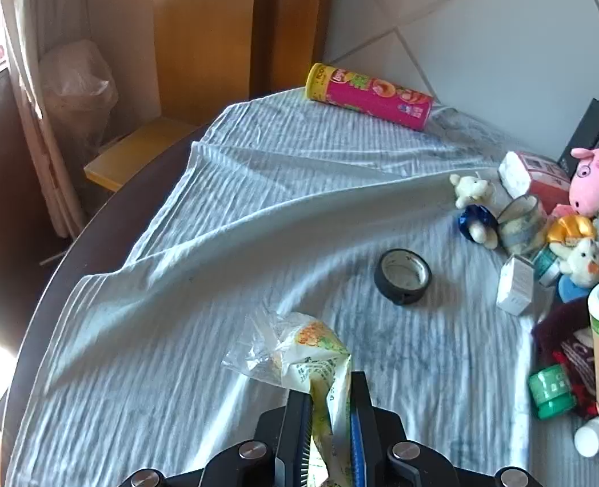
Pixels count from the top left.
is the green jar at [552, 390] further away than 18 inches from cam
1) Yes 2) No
2)
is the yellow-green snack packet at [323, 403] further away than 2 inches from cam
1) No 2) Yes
2)
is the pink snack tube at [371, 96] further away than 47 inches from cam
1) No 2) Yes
1)
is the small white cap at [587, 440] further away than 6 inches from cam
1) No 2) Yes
2)
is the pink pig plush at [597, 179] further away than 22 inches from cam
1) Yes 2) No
2)
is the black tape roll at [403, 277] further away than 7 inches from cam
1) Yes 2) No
1)
